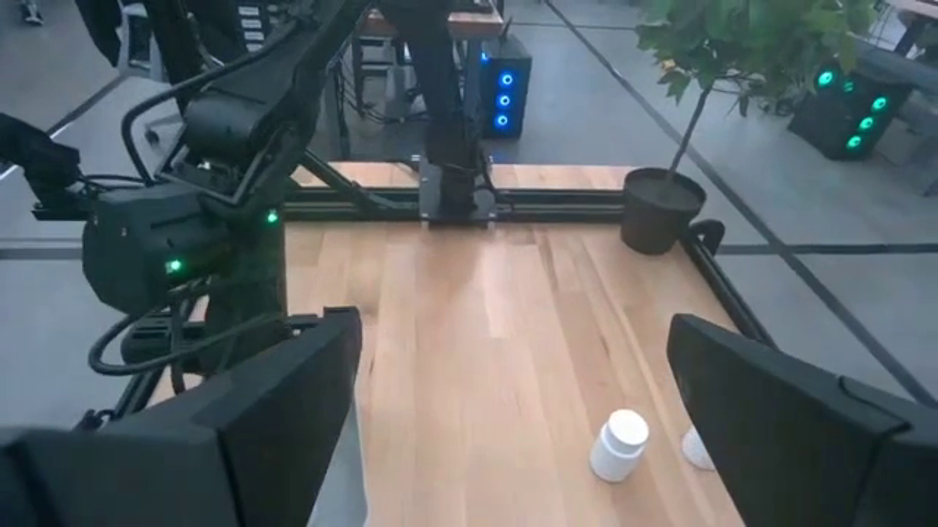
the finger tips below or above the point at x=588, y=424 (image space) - above
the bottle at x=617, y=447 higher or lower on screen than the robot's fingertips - lower
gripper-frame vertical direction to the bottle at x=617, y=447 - down
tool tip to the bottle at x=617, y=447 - 382 mm
